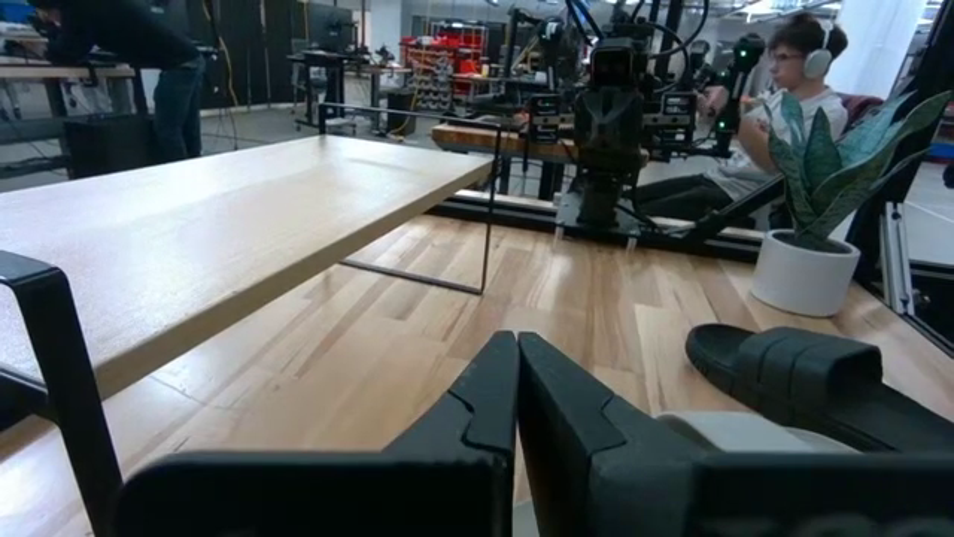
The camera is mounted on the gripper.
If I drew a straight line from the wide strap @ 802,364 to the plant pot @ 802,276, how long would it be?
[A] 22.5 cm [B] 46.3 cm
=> A
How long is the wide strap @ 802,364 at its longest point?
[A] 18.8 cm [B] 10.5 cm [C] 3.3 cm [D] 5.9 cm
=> B
